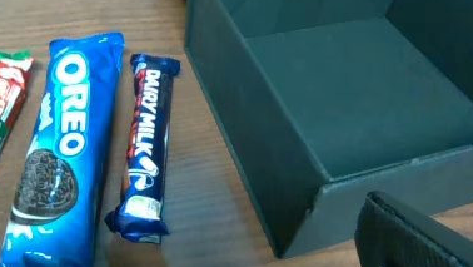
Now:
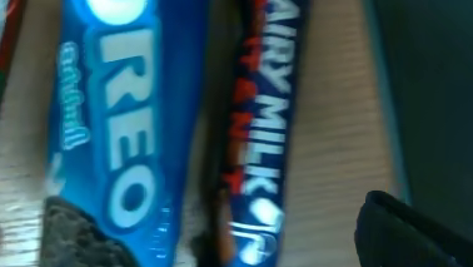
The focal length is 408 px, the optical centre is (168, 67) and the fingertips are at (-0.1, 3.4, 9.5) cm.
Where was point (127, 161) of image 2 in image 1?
[70, 130]
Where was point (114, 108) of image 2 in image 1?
[66, 110]
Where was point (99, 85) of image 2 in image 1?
[60, 102]
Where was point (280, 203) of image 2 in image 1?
[156, 161]
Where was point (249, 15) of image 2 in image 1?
[138, 88]
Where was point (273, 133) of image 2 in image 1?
[149, 128]
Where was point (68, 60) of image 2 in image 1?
[46, 97]
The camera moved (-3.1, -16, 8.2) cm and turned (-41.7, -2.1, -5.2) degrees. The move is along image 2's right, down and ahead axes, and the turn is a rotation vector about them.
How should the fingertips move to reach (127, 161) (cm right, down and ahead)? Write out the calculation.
In image 1: (70, 130)
Lens distortion: small
With the camera's turn undone = (70, 130) rotated by (41.7, 2.1, 5.2) degrees = (79, -207)
Shift in y = -207 - 161 = -368 px
Pixels from centre = -207 - 67 = -274 px
Depth = (focal length × move down - pixels from centre × move ahead) / shift = (408 × (-16) - (-274) × 8.2) / (-368) = (-6528 - (-2246.8)) / (-368) = -4281.2 / (-368) = 11.6 cm
Right of the camera = (x - centre x) × depth / focal length = (127 - 168) × 11.6 / 408 = -1.2 cm
Down from the camera = (y - centre y) × depth / focal length = (161 - 67) × 11.6 / 408 = 2.7 cm
Offset = (right, down, depth) - fingertips = (-1.2, 2.7, 11.6) - (-0.1, 3.4, 9.5) = (-1.1, -0.7, 2.1) cm
Between the fingers? no
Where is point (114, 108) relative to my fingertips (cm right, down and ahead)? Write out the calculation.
In image 1: (66, 110)
Lens distortion: small
With the camera's turn undone = (66, 110) rotated by (41.7, 2.1, 5.2) degrees = (72, -237)
Shift in y = -237 - 108 = -345 px
Pixels from centre = -237 - 67 = -304 px
Depth = (focal length × move down - pixels from centre × move ahead) / shift = (408 × (-16) - (-304) × 8.2) / (-345) = (-6528 - (-2492.8)) / (-345) = -4035.2 / (-345) = 11.7 cm
Right of the camera = (x - centre x) × depth / focal length = (114 - 168) × 11.7 / 408 = -1.5 cm
Down from the camera = (y - centre y) × depth / focal length = (108 - 67) × 11.7 / 408 = 1.2 cm
Offset = (right, down, depth) - fingertips = (-1.5, 1.2, 11.7) - (-0.1, 3.4, 9.5) = (-1.4, -2.2, 2.2) cm
Between the fingers? no
